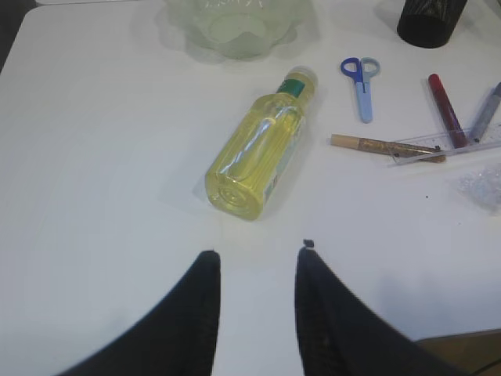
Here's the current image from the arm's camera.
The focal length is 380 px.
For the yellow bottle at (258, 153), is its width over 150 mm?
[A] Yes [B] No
[B] No

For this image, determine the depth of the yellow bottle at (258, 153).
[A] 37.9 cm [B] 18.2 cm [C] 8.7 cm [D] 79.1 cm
[A] 37.9 cm

